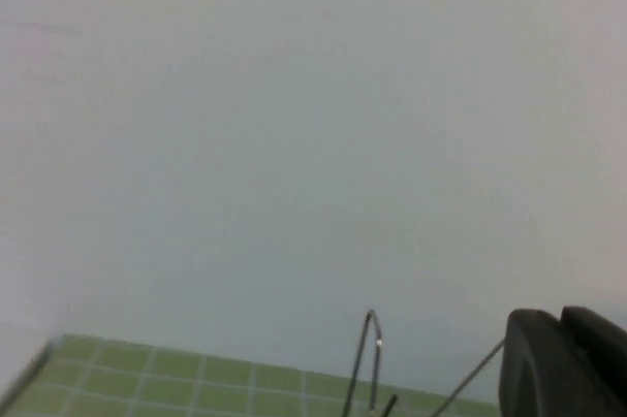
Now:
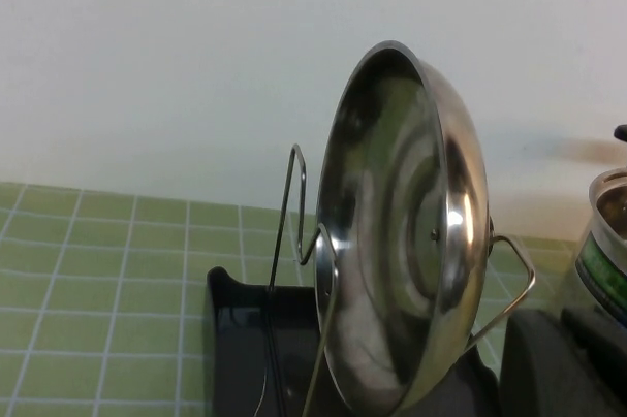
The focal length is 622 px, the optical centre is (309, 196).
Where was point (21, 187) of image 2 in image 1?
[99, 341]
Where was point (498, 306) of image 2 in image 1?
out of view
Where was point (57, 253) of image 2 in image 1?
[126, 409]
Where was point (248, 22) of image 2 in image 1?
[322, 195]
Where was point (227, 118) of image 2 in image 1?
[297, 281]
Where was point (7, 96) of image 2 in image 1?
[100, 255]
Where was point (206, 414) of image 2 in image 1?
out of view
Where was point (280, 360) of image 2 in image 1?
out of view
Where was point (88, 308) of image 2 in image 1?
out of view
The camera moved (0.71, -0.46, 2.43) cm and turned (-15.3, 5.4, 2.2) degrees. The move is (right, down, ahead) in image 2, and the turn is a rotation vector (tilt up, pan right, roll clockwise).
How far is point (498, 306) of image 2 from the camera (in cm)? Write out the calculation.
In image 1: out of view, so can't triangulate
Estimated depth ~ 58.3 cm
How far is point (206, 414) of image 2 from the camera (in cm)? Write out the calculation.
In image 1: out of view, so can't triangulate
Estimated depth ~ 41.1 cm
